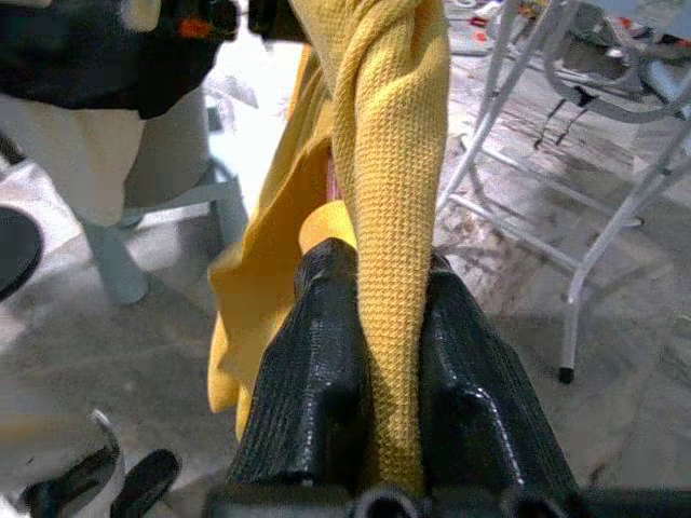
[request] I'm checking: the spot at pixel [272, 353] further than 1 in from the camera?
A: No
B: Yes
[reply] B
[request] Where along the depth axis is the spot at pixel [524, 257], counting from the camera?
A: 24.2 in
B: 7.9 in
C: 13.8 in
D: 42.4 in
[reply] D
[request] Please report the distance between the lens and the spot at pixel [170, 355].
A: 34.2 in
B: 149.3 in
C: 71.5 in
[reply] A
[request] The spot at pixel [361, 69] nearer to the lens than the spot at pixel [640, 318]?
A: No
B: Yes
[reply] B
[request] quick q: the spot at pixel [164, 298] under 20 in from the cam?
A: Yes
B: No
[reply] B
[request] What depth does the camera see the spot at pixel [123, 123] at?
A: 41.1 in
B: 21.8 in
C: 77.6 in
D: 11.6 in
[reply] B
